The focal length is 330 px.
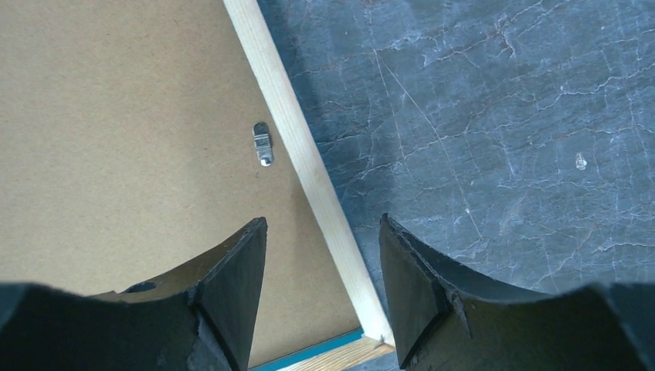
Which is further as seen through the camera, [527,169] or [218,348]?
[527,169]

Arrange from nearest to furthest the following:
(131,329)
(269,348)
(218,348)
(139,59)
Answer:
(131,329) → (218,348) → (139,59) → (269,348)

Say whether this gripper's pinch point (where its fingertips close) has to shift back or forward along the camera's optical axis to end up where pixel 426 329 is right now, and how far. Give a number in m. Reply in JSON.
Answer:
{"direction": "back", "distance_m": 0.069}

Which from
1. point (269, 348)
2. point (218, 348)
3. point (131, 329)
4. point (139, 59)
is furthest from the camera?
point (269, 348)

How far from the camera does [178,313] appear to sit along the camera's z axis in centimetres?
6.0

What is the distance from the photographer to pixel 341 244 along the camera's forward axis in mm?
188

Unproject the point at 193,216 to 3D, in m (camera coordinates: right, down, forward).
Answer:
(-0.076, 0.017, 0.193)

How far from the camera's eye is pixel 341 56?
0.179m

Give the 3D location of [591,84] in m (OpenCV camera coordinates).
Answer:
(0.149, -0.057, 0.185)

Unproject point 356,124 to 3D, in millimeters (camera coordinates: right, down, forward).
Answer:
(17, -34, 186)

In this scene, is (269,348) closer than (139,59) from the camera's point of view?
No

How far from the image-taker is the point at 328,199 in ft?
0.602

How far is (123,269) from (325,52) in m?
0.171

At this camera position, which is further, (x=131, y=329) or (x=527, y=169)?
(x=527, y=169)

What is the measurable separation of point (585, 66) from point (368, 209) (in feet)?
0.475

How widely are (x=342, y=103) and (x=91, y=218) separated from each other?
0.158 metres

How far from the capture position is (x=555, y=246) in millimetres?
202

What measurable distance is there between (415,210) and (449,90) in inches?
2.74

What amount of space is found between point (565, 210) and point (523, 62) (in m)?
0.091

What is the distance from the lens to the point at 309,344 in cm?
20.9

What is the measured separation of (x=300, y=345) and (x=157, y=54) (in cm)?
18.9

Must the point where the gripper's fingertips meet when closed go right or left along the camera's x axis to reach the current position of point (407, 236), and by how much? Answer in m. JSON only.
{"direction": "right", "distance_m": 0.030}

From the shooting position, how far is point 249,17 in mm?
166

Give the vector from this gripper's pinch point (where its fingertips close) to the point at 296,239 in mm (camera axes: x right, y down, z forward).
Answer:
(-16, 14, 47)

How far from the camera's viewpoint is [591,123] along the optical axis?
0.189 meters

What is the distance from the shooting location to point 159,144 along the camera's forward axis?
184mm

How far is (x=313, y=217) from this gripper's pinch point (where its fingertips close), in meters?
0.045
